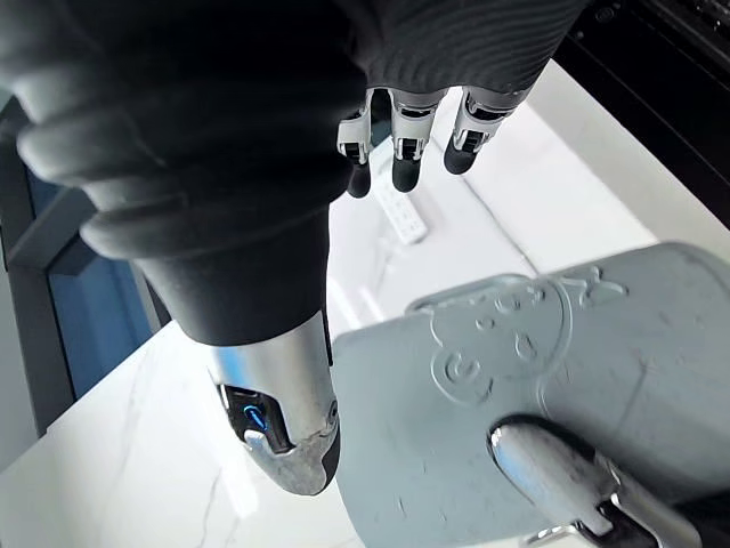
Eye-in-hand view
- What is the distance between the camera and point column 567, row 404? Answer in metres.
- It's roughly 0.156 metres from the lens.
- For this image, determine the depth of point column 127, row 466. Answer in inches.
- Roughly 33.2 inches from the viewpoint.
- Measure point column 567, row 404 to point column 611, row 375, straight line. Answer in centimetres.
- Somewhere around 2.4 centimetres.
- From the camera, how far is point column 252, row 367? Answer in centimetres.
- I'd estimate 6.6 centimetres.
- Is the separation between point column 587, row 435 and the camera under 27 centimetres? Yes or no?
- Yes.
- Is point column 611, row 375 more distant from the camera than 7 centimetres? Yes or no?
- Yes.
